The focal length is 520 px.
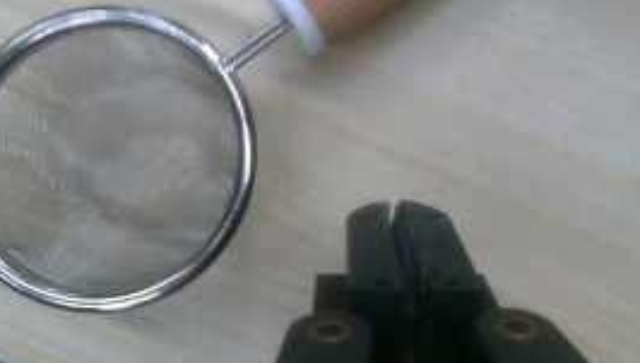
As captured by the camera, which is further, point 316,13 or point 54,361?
point 54,361

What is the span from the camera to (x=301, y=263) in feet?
0.479

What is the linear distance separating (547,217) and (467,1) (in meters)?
0.061

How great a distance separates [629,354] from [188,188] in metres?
0.128

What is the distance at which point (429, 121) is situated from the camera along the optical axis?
0.140 m

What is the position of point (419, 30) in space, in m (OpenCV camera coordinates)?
(0.027, -0.040, 0.140)

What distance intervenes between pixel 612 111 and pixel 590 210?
26 mm

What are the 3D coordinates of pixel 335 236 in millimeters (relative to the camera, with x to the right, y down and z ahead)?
(4, 15, 145)

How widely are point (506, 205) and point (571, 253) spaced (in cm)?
2.2

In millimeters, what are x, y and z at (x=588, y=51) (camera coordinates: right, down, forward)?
(70, -34, 134)

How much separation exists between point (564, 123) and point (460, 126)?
27 millimetres

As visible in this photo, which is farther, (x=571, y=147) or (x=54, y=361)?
(x=54, y=361)

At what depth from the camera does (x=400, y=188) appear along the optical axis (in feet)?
0.465

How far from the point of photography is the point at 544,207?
137 millimetres

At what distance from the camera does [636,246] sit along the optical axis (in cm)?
13.4

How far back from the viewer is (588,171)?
0.442 feet

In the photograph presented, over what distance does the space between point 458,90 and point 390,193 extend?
3.3 cm

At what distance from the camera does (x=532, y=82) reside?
0.446 ft

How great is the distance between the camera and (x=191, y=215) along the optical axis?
14.7 cm

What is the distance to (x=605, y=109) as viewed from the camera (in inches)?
5.26
